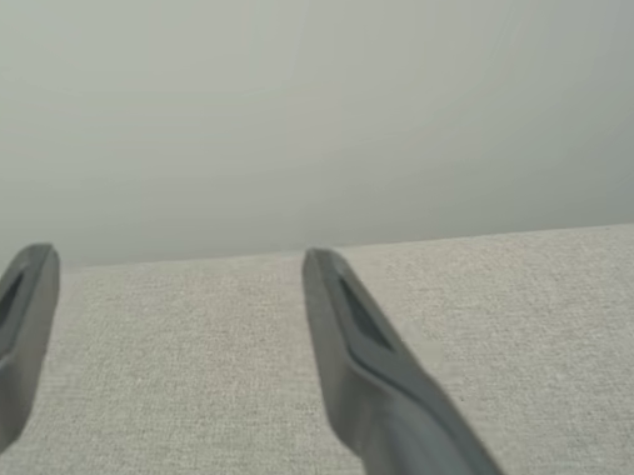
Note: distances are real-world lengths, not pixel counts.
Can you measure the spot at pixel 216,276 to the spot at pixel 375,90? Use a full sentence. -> Taking depth into account, the spot at pixel 216,276 and the spot at pixel 375,90 are 28 cm apart.
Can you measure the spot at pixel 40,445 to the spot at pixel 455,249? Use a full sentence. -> Taking depth into account, the spot at pixel 40,445 and the spot at pixel 455,249 are 31 cm apart.
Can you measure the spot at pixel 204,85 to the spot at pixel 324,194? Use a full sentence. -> Taking depth into account, the spot at pixel 204,85 and the spot at pixel 324,194 are 18 cm apart.
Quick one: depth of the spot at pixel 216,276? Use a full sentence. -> The spot at pixel 216,276 has a depth from the camera of 45 cm.
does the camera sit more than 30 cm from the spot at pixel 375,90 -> Yes.
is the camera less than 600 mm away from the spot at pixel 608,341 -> Yes.
